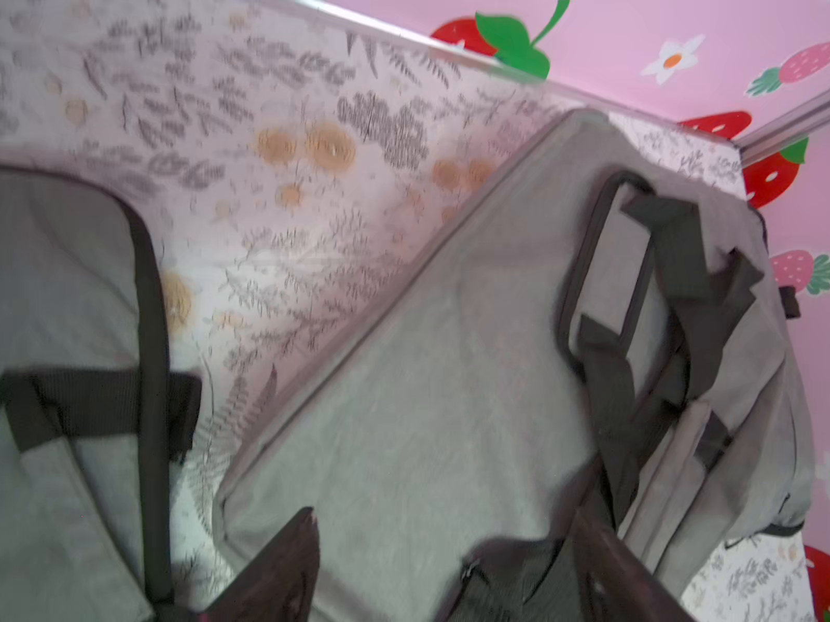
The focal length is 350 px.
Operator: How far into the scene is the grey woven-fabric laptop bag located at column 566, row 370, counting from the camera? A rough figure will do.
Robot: Approx. 26 cm.
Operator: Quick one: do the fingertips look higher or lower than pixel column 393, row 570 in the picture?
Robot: Higher.
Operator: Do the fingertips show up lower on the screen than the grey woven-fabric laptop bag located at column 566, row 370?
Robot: Yes.
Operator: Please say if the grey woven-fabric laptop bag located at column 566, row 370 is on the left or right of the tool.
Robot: Right.
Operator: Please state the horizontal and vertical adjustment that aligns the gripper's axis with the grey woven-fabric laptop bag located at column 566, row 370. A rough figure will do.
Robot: Right 8 cm / down 6 cm.
